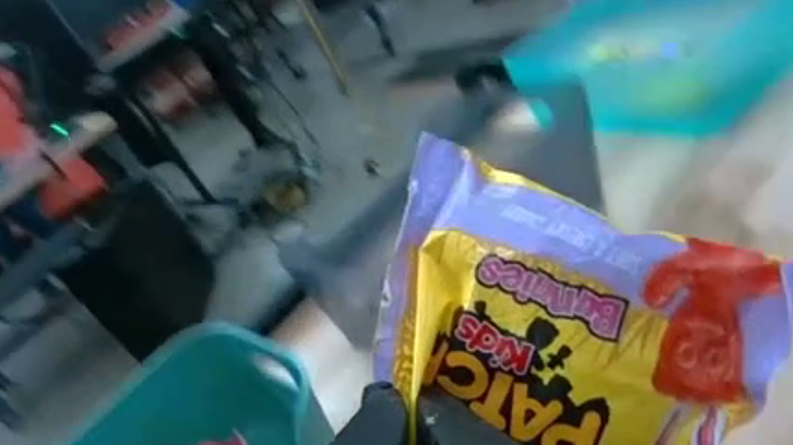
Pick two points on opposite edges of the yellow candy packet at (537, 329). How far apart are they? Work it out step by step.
Real size ≈ 6.7 cm
Edge pixels: (386, 277), (758, 406)
Apparent size = √((758 − 386)² + (406 − 277)²) = 394 px
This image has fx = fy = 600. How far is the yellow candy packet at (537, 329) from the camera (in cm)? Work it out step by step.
Distance = focal length × real size ÷ apparent size = 600 × 6.7 ÷ 394 = 10.2 cm
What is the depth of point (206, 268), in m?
2.91
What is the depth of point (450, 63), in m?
3.57
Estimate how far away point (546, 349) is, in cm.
10.4
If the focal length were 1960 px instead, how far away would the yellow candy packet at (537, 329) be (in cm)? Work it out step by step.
Distance = focal length × real size ÷ apparent size = 1960 × 6.7 ÷ 394 = 33.3 cm
